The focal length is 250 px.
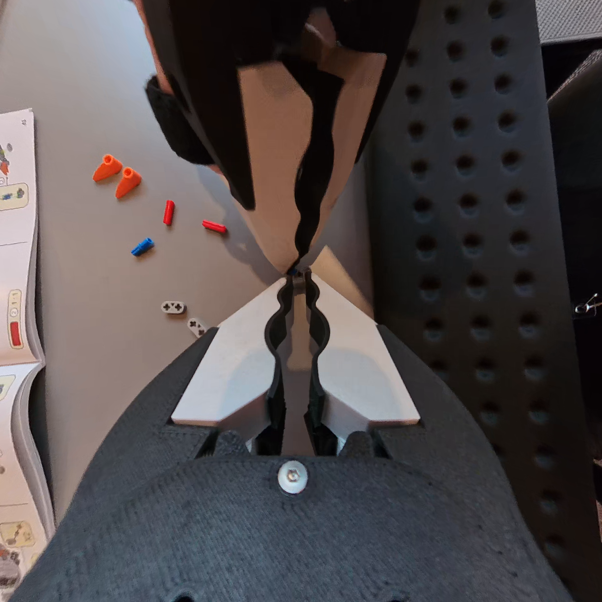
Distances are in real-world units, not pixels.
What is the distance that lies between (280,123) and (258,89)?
0.47 inches

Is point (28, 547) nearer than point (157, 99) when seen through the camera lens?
No

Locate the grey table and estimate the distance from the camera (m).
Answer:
(82, 82), 0.184 m

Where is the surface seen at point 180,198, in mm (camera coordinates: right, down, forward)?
(-83, -71, 174)

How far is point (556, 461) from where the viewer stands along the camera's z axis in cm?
12.6

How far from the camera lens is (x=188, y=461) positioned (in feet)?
0.17

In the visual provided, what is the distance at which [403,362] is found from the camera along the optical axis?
8.0 cm

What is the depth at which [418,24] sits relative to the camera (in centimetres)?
14.1

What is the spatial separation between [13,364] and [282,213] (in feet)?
0.72

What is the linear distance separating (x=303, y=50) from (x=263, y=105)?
1.72 inches

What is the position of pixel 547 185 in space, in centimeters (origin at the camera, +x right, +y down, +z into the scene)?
(13.0, -6.1, 13.3)

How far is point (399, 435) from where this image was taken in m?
0.06

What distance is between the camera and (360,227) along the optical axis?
0.16 meters

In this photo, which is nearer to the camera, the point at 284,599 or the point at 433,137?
the point at 284,599

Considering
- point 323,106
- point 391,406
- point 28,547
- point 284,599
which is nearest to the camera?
point 284,599

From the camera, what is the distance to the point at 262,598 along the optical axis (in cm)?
3.7

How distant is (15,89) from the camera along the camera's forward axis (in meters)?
0.19

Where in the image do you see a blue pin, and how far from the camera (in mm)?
[141,246], 169 mm

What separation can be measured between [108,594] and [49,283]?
0.21 metres
